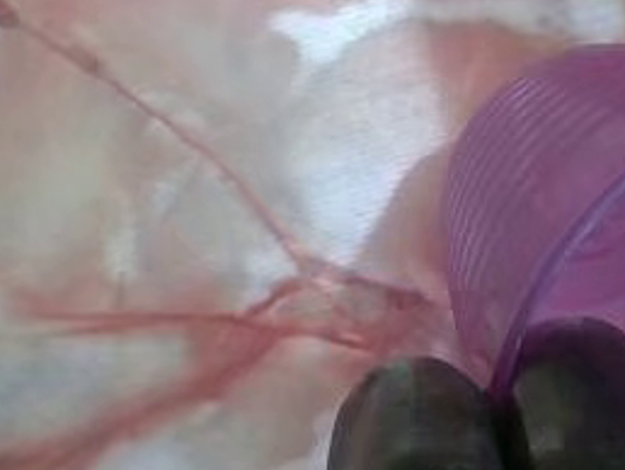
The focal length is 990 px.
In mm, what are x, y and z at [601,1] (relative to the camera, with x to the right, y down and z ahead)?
(60, -49, 203)

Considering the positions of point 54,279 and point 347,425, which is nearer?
point 347,425

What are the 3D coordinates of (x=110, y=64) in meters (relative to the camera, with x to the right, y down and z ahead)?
(-0.038, -0.032, 0.196)

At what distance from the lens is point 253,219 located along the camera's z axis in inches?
7.68

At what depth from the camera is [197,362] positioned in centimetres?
19.3

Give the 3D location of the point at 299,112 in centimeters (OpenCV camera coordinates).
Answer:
(-0.2, -2.4, 19.7)

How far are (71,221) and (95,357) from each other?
0.026m

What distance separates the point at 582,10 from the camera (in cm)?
20.2

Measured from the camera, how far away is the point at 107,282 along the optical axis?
0.193 meters

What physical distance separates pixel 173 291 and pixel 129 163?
2.6cm

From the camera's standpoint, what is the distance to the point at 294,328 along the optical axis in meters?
0.194

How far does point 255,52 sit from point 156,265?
0.151 feet

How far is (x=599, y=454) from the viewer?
6.9 centimetres

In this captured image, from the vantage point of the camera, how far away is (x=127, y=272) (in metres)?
0.193

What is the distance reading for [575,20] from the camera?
20.2 cm

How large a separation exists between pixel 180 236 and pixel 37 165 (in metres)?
0.030

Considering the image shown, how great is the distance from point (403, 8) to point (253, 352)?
7.5 cm

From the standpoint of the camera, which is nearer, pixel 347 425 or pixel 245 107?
pixel 347 425

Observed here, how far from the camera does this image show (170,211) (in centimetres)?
19.4

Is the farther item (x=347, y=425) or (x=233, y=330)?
(x=233, y=330)

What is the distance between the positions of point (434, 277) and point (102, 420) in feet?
0.233
